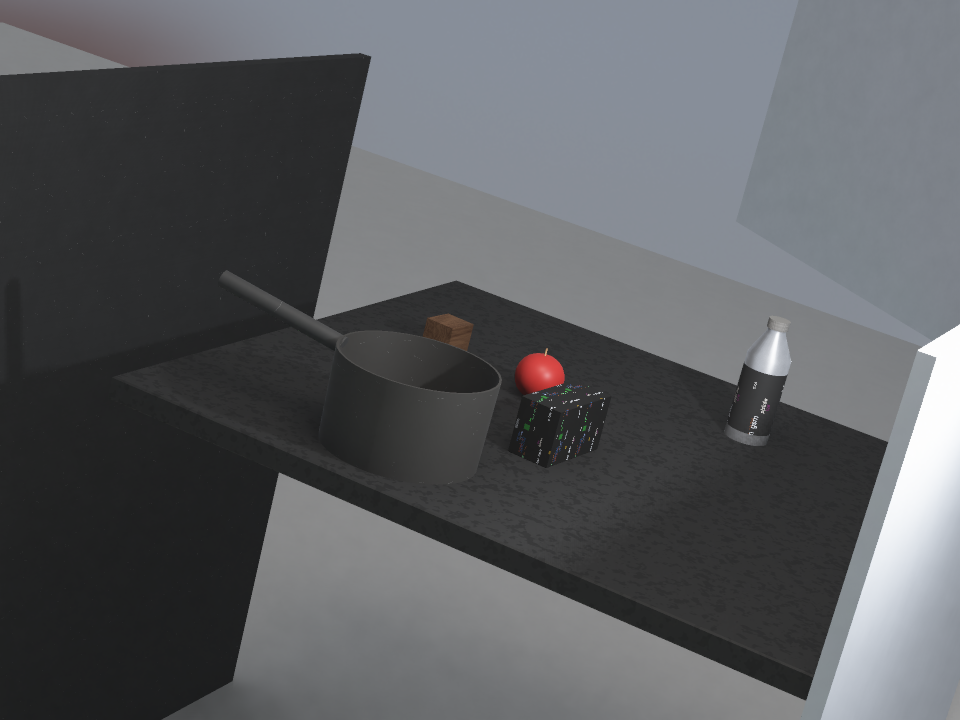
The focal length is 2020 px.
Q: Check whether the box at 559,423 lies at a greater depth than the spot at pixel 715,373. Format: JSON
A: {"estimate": false}
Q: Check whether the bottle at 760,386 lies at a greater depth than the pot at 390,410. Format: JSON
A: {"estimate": true}
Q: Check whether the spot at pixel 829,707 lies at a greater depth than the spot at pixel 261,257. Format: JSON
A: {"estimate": false}
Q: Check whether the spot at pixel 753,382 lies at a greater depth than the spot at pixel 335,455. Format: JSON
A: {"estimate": true}
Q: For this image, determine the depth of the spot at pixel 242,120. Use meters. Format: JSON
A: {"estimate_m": 2.94}
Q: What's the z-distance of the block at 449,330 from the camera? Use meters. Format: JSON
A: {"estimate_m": 2.79}
